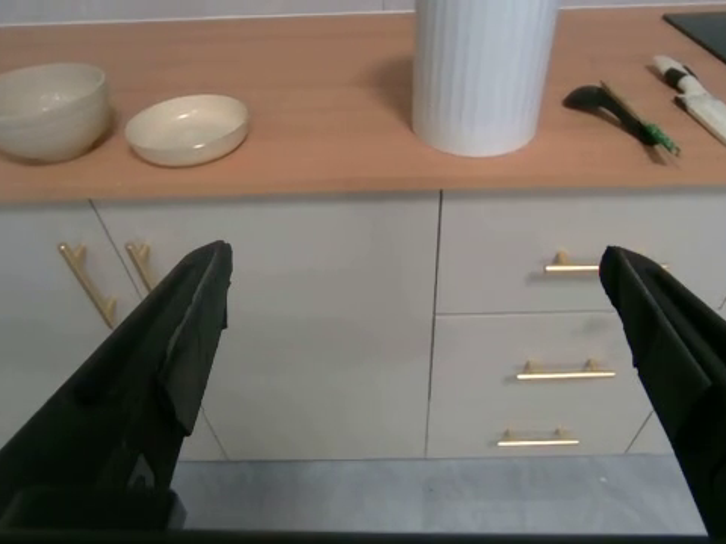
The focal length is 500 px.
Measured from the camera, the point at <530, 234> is 60.0cm away.
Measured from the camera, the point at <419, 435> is 99.2cm away.
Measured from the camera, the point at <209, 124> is 59.3cm away.
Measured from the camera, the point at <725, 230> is 58.3cm away.
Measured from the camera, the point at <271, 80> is 68.1cm away.
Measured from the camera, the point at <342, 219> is 58.3cm away.
